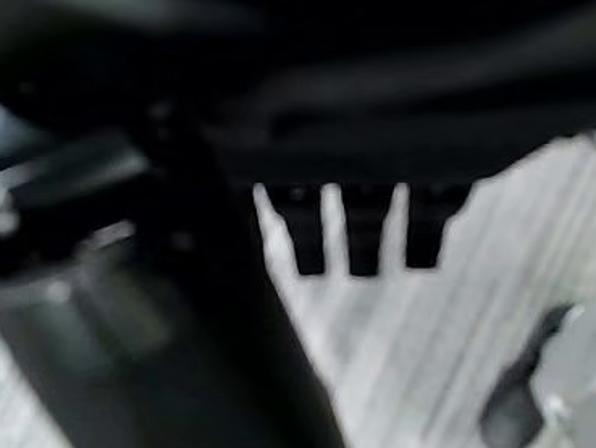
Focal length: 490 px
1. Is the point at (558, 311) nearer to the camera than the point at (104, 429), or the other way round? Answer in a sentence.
Pretty sure it's the point at (104, 429).
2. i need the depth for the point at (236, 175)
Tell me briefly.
About 0.076 m from the camera.
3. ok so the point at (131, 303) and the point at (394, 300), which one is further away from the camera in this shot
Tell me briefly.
The point at (394, 300).
